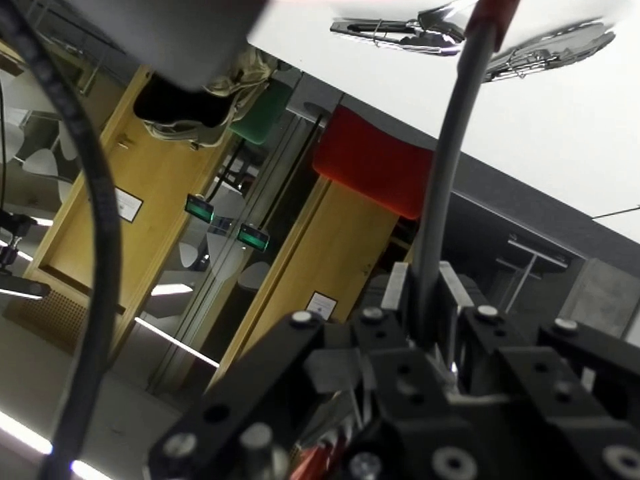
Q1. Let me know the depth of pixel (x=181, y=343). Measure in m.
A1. 4.27

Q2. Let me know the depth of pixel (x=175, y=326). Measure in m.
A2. 4.40

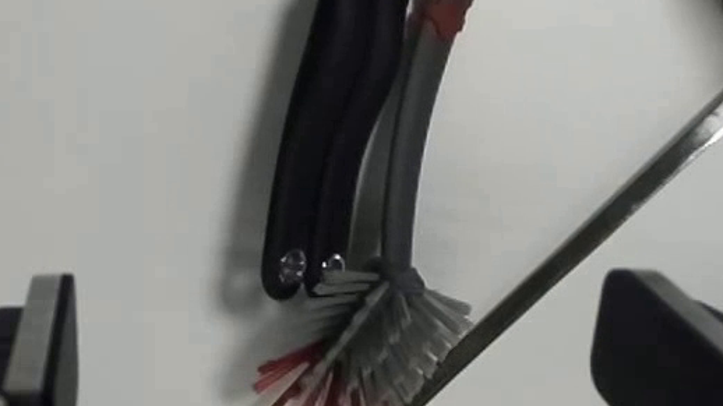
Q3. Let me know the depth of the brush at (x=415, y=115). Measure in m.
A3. 0.40

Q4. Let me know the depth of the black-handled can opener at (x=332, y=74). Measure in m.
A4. 0.37

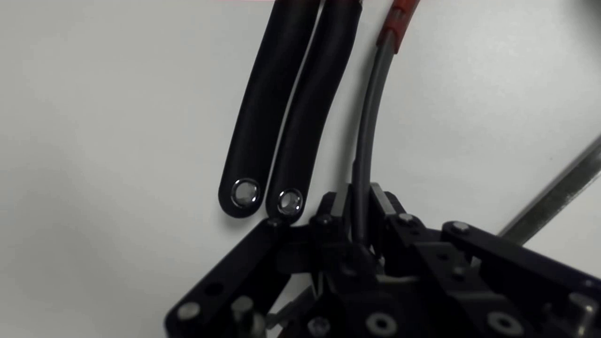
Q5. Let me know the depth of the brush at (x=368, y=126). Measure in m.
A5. 0.16

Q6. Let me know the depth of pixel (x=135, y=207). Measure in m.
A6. 0.22

